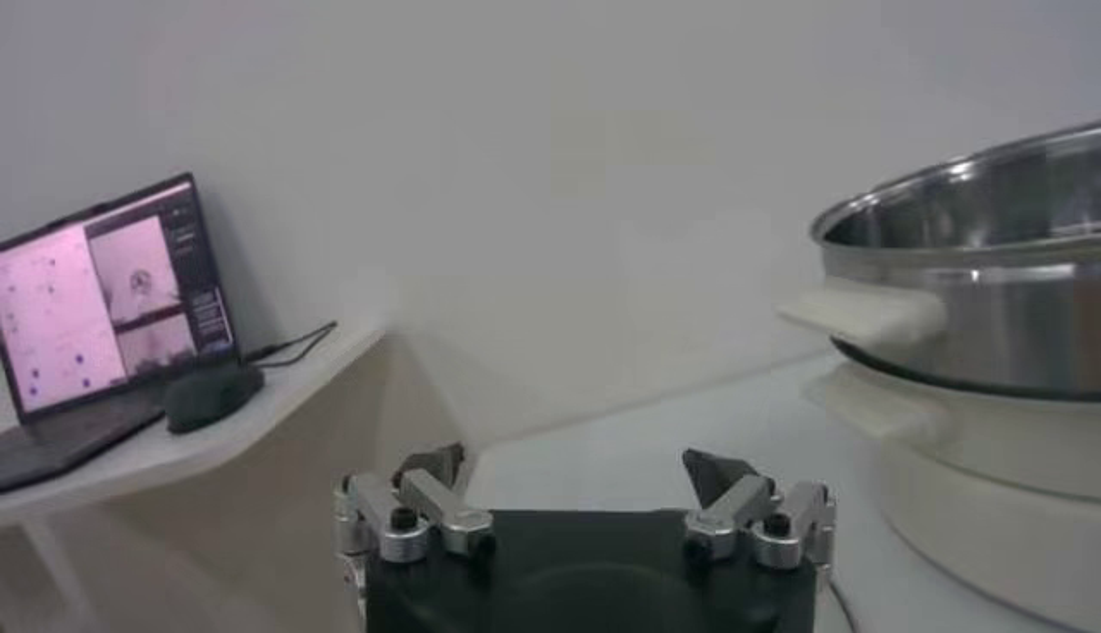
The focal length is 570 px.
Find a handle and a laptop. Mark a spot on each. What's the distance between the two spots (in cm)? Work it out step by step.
Handle: pixel (873, 315), depth ≈ 29.5 cm
Laptop: pixel (112, 300), depth ≈ 74.2 cm
Difference across the image ≈ 75.2 cm
Depth difference = 74.2 - 29.5 = 44.7 cm
Total distance = √(difference across the image² + depth difference²) = √(75.2² + 44.7²) = 87.5 cm
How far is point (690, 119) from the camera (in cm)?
64.5
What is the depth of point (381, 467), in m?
0.802
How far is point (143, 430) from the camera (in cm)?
56.0
